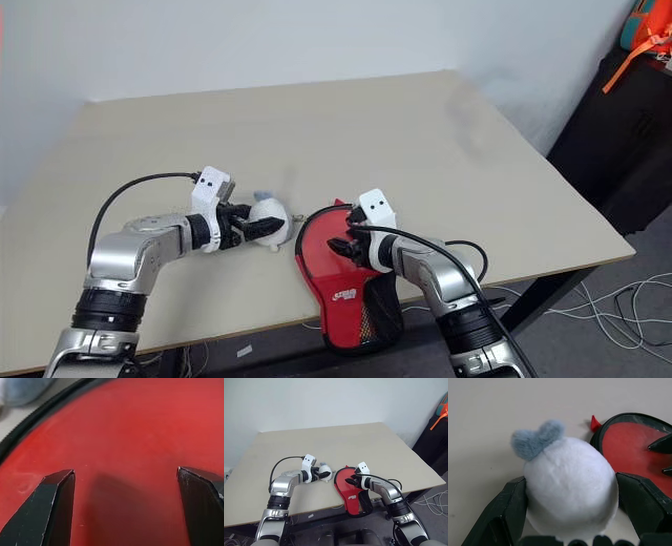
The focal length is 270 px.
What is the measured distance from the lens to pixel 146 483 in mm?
115

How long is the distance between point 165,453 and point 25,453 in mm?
70

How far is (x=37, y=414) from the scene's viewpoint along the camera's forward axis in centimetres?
14.7

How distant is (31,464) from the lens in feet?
0.434

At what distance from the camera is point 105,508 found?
0.365ft

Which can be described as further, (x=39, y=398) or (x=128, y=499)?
(x=39, y=398)

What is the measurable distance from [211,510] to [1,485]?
0.320 ft

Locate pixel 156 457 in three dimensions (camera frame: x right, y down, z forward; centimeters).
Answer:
(1.9, -0.2, 12.0)

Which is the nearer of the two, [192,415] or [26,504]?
[26,504]

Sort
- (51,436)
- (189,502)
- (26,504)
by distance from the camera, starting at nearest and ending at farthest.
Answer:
(26,504) → (189,502) → (51,436)

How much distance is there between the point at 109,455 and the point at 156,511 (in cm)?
3.4

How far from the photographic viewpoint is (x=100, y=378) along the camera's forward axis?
0.149 metres

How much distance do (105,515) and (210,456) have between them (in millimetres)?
51

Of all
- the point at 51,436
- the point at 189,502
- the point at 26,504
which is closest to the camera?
the point at 26,504

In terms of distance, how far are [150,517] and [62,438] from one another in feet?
0.193

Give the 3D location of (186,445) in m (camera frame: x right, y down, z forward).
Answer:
(0.033, -0.008, 0.121)

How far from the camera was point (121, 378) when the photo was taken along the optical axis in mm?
145

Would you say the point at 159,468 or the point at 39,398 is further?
the point at 39,398

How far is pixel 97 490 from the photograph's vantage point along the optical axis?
0.117 meters

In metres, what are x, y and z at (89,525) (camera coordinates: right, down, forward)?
(-0.009, 0.025, 0.109)

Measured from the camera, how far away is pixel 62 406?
0.143 metres

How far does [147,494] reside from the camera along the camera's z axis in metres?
0.112
